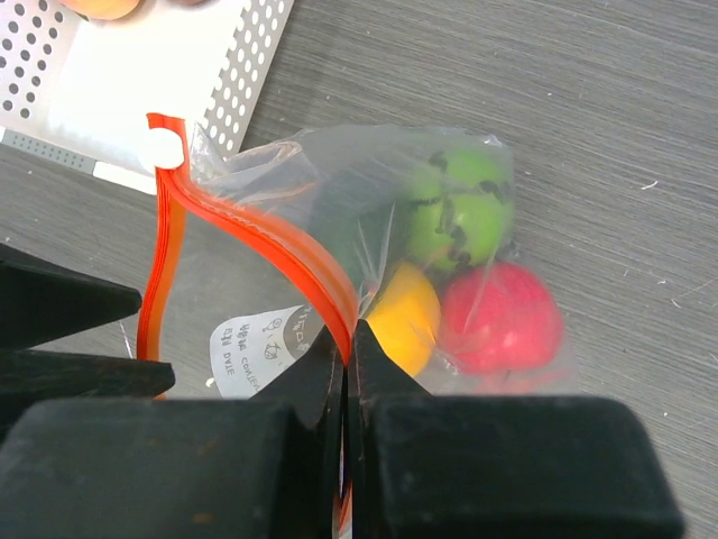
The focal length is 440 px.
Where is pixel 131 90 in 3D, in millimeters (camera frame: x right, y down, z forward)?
(-197, -164, 389)

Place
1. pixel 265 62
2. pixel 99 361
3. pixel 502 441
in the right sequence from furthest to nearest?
pixel 265 62 > pixel 99 361 > pixel 502 441

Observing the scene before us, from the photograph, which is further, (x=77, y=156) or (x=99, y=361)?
(x=77, y=156)

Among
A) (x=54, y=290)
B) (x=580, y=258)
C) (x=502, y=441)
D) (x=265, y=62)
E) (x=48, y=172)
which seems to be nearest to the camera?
(x=502, y=441)

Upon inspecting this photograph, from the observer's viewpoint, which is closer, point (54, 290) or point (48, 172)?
point (54, 290)

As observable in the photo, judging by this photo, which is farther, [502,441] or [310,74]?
[310,74]

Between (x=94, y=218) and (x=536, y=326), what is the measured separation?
0.385 metres

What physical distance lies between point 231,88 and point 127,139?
0.131m

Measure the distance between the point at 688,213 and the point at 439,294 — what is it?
0.193 meters

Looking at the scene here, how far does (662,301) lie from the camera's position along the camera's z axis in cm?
32.3

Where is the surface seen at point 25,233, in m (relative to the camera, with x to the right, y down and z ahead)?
(-0.304, -0.039, 0.404)

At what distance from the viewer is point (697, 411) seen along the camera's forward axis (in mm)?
316

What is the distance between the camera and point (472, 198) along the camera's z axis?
344 mm

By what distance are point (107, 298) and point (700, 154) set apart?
407 mm

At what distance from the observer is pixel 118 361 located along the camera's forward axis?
0.187 m

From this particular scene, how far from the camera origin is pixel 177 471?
31 mm

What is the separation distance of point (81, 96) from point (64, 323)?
11.09 inches

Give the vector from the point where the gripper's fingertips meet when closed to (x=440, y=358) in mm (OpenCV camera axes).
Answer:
(68, 45, 182)

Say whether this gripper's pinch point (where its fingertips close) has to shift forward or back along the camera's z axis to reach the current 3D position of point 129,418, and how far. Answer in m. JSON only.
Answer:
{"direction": "back", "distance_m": 0.116}

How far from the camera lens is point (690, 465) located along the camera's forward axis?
31.5 cm

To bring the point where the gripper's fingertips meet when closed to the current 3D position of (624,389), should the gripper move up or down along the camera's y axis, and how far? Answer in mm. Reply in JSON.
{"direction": "down", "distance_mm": 67}

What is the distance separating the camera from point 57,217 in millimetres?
399

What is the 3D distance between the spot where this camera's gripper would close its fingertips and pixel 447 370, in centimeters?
20.3

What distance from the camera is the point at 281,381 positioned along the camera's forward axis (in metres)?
0.091

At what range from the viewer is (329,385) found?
0.288 feet

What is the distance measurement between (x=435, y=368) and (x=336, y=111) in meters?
0.222

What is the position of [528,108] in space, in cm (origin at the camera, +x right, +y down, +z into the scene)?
(13.8, -13.0, 34.2)
